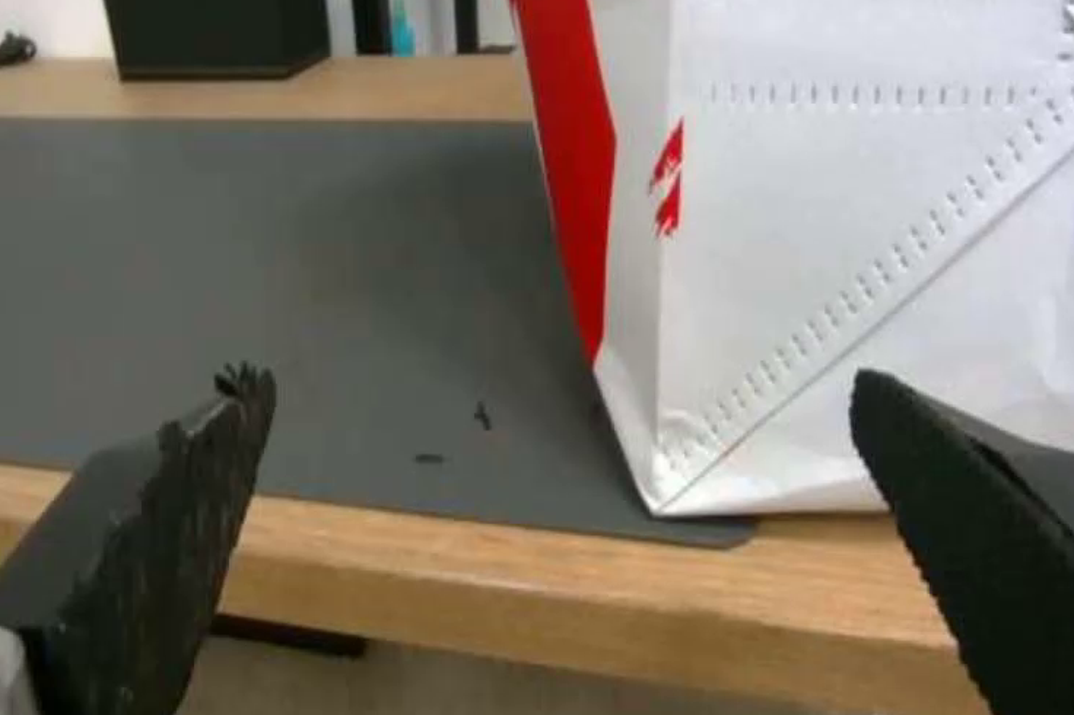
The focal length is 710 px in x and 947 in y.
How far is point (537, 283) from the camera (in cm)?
35.4
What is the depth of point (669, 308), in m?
0.207
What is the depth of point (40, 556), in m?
0.081
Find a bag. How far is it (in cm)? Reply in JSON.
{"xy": [867, 116], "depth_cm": 18.2}
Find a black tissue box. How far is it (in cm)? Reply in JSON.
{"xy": [196, 13], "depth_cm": 74.1}
